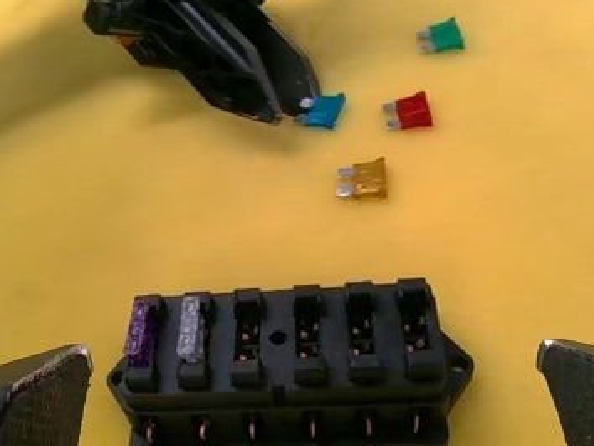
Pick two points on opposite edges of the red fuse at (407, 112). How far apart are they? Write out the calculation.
Actual size: about 1.6 cm
Edge pixels: (388, 116), (429, 108)
Size in pixels = sqrt((429 - 388)^2 + (116 - 108)^2) = 42 px
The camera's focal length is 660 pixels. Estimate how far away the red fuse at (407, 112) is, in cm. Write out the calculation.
Depth = focal length * actual size / size in pixels = 660 * 1.6 / 42 = 25.1 cm
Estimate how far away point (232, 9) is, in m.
0.282
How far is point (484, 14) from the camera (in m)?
0.286
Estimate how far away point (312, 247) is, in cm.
23.2
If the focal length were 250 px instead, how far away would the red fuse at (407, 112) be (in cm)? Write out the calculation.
Depth = focal length * actual size / size in pixels = 250 * 1.6 / 42 = 9.5 cm
